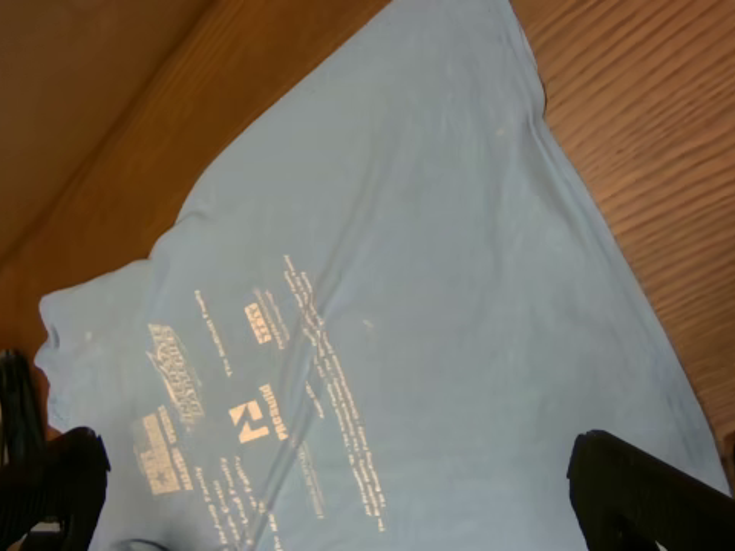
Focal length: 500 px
Operator: Looking at this photo, is point [244, 178] farther from the camera than point [480, 426]? Return a boolean.
Robot: true
Operator: Which of point [69, 91] and point [95, 430] is at the front, depth-wise? Use a full sentence.
Robot: Checking point [69, 91] against point [95, 430], the one with less depth is point [69, 91].
Operator: What's the depth to point [403, 368]? Use a full sentence.
Robot: The range from the camera to point [403, 368] is 42.2 centimetres.
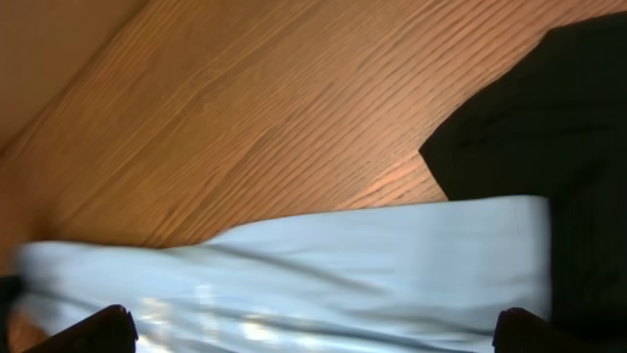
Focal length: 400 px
Operator: Looking at this photo, is point [255, 242] farther from the camera than point [415, 6]? Return a boolean.
Robot: true
Operator: Which of point [516, 89] and point [344, 109] is at the front, depth-wise? Use a full sentence.
Robot: Checking point [516, 89] against point [344, 109], the one with less depth is point [516, 89].
Operator: What's the depth to point [564, 343]? Use a full sentence.
Robot: The range from the camera to point [564, 343] is 7.1 centimetres.
